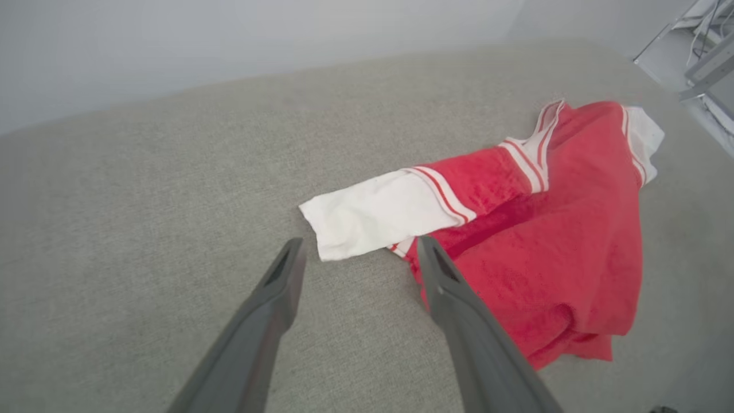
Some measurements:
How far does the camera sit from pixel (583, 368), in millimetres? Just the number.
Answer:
235
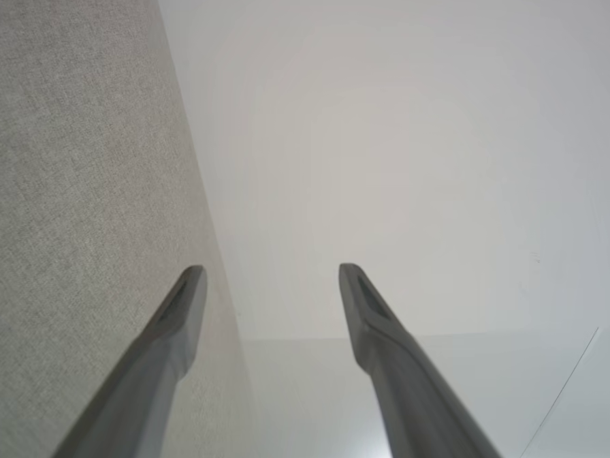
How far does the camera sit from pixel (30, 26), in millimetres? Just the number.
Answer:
148
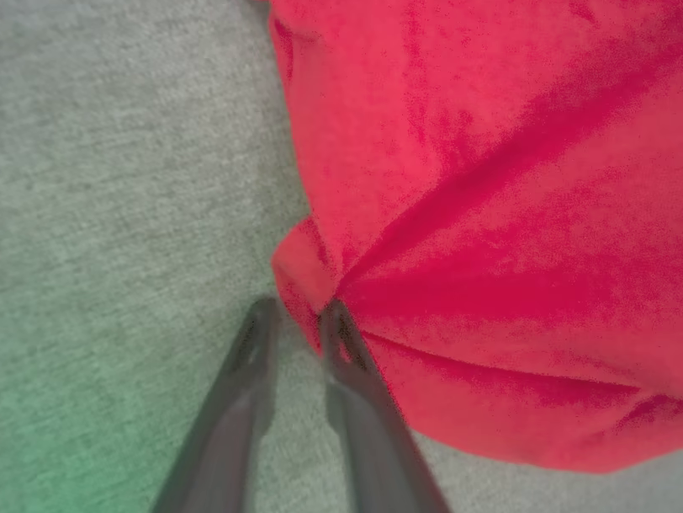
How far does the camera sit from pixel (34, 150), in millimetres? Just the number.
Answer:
74
